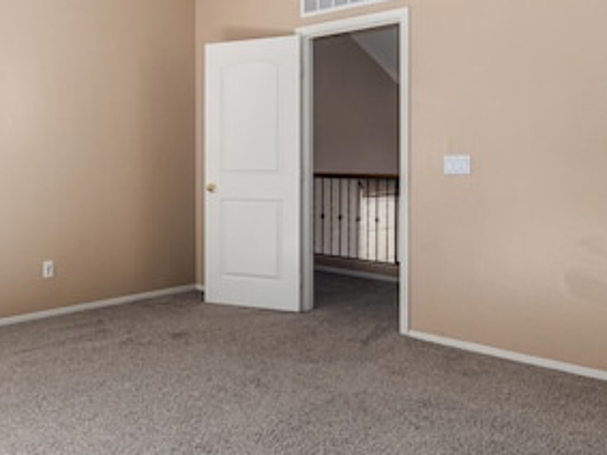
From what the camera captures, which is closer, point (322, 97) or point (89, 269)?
point (89, 269)

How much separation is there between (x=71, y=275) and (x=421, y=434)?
2.78 m

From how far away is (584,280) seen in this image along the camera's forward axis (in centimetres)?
402

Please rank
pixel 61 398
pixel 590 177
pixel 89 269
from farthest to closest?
1. pixel 89 269
2. pixel 590 177
3. pixel 61 398

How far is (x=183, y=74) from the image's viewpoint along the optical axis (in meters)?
5.48

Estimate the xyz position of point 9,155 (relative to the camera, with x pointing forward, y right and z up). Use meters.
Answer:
(4.25, -2.01, 0.48)

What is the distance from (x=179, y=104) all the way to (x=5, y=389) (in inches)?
117

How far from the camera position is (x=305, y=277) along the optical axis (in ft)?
16.8

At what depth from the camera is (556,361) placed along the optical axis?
4.15 m

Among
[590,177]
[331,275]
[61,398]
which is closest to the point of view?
[61,398]

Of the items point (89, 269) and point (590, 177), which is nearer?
point (590, 177)

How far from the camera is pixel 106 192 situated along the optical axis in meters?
4.95

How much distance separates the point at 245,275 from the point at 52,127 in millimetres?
1856

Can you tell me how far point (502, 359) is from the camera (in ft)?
14.0

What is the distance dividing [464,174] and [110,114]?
2.54 m

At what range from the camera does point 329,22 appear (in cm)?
477

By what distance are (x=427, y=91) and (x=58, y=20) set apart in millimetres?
2584

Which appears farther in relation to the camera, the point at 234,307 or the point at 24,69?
the point at 234,307

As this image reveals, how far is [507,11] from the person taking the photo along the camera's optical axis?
161 inches

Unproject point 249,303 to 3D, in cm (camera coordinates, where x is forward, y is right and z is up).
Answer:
(523, -43, -57)

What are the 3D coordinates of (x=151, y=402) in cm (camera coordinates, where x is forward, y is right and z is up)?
(318, -73, -82)

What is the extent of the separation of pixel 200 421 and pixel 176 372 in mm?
657

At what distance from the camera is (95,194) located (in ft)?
16.0
